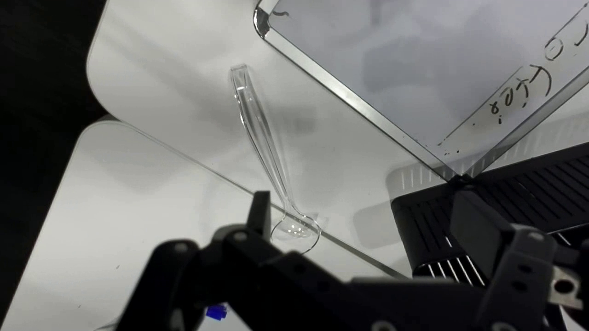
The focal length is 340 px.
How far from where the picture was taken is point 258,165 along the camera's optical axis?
1.263 ft

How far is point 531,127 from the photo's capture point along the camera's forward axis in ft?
1.150

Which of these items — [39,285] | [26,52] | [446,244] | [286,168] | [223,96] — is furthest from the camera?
[26,52]

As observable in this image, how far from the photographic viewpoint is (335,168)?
384 millimetres

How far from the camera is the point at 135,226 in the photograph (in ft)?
1.423

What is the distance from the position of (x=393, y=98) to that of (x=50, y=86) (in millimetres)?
1246

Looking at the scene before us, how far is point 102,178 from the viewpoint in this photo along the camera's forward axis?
0.396 meters

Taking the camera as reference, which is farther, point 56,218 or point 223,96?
point 56,218

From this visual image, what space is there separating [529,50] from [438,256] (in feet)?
0.685

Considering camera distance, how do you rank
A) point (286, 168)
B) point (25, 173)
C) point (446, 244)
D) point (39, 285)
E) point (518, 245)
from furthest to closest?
point (25, 173) > point (39, 285) > point (286, 168) > point (446, 244) > point (518, 245)

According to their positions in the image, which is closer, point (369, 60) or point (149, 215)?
point (369, 60)

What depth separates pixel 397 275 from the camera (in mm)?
462

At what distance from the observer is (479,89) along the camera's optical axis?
333 mm

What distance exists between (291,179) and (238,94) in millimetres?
115

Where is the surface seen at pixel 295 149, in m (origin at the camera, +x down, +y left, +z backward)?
(-0.019, 0.002, -0.373)

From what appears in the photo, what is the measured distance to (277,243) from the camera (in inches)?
17.45

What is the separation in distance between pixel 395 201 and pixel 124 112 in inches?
12.37

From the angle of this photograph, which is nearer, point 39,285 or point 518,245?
point 518,245

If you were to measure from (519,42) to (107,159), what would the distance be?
1.438 ft

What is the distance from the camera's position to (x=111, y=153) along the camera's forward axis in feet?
1.243

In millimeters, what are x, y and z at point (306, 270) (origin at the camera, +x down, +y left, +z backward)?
(28, -3, -91)

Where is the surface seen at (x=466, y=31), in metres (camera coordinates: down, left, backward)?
(-0.123, -0.154, -0.306)

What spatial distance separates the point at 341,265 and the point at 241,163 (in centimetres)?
19.8
